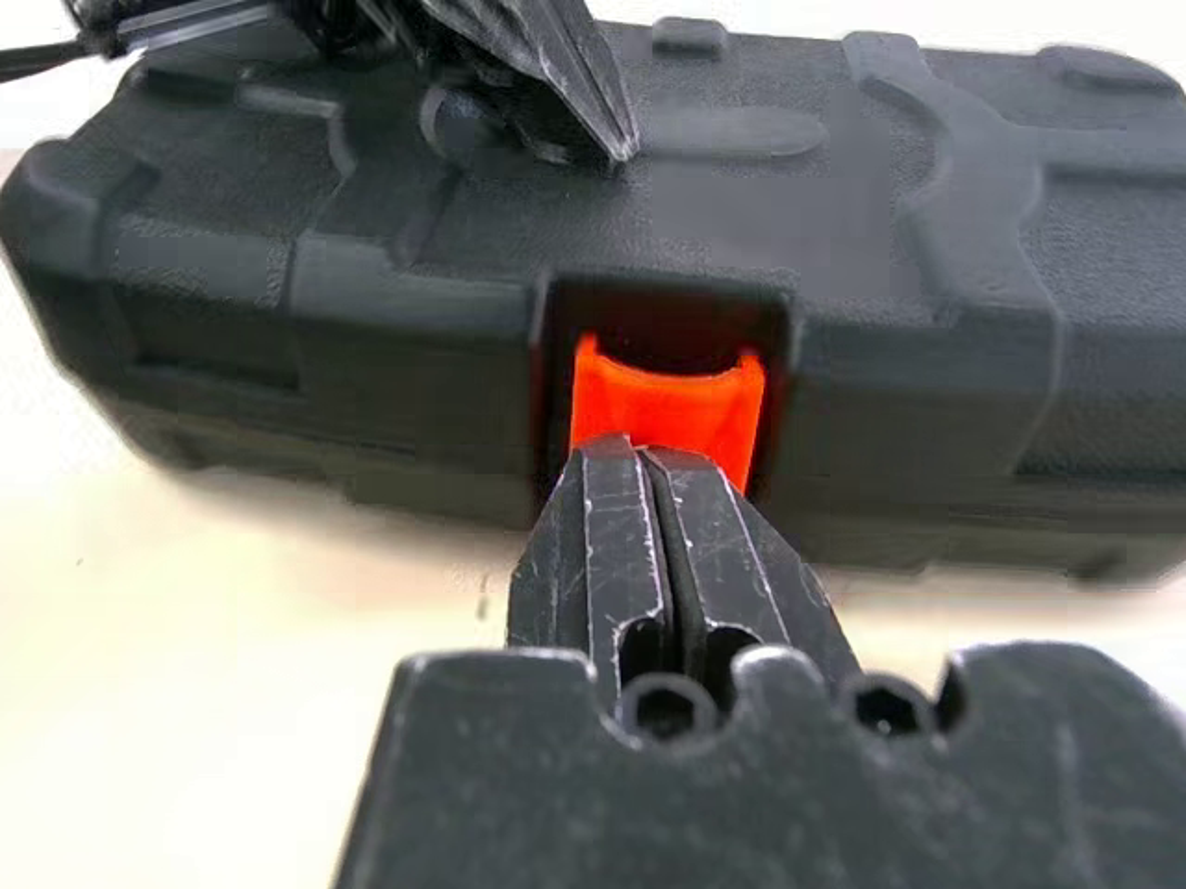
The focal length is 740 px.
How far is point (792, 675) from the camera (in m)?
0.050
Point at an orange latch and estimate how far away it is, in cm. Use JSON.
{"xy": [668, 408], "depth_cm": 11.0}
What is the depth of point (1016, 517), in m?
0.124
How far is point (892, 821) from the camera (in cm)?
3.9
